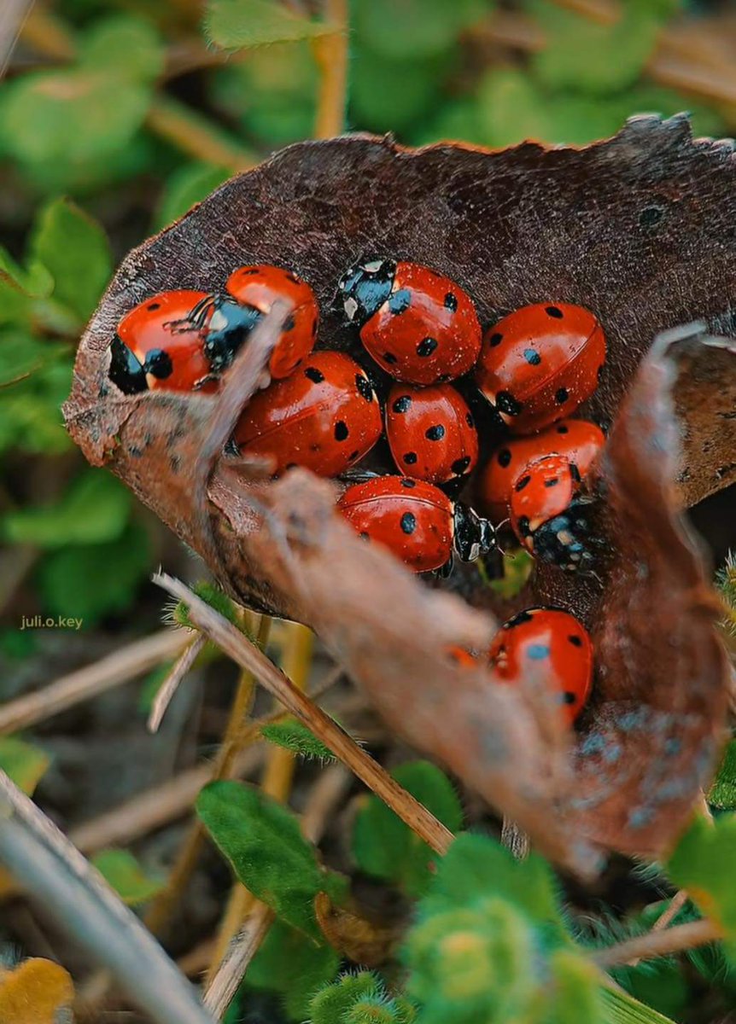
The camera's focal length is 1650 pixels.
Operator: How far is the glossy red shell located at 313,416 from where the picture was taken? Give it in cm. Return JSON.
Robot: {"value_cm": 7.7}
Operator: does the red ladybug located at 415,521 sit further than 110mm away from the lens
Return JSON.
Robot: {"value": false}
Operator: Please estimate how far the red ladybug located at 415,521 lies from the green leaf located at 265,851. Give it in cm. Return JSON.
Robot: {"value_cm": 1.7}
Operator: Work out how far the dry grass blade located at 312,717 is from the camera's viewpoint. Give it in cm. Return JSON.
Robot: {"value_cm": 7.6}
